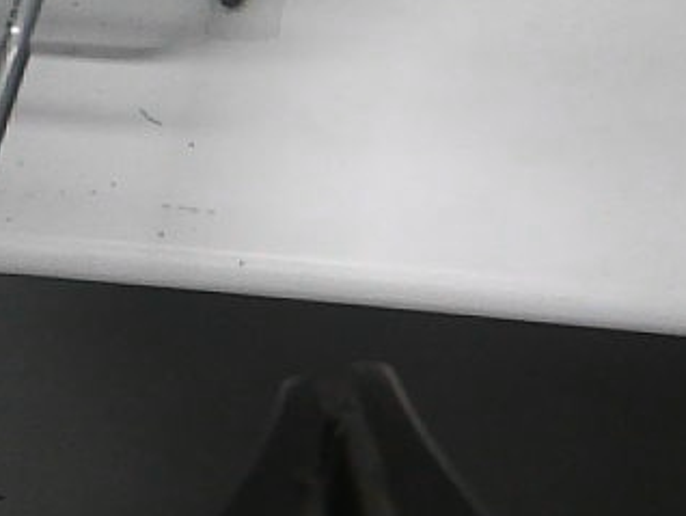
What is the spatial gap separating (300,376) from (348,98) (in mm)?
572

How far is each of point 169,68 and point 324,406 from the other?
0.327m

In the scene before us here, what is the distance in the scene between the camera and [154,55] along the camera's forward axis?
414 mm

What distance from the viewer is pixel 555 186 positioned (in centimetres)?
38.1

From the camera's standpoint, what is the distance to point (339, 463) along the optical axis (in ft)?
0.306

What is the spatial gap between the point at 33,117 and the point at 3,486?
2.439 feet

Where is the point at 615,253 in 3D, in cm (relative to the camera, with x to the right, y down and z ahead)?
(9.4, -0.2, 37.0)

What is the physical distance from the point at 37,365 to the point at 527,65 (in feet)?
2.314

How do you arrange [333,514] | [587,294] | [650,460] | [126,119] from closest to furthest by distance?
[333,514] → [587,294] → [126,119] → [650,460]

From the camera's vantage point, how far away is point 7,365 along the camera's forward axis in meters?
0.995

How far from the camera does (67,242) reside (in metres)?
0.387

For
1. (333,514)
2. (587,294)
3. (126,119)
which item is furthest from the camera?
(126,119)

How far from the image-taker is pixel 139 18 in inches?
16.59

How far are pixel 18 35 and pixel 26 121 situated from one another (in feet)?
0.416

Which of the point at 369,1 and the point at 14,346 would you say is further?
the point at 14,346

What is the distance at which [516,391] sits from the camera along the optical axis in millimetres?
917

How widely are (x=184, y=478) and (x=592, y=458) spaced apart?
38.5 centimetres

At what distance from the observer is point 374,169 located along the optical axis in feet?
1.278

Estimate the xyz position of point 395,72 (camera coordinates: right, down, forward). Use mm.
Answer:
(20, -71, 404)

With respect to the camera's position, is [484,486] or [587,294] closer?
[587,294]

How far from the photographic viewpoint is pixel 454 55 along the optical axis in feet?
1.329

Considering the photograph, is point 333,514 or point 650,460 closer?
point 333,514

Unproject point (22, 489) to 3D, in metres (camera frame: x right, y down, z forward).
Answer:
(-0.313, 0.224, 1.063)
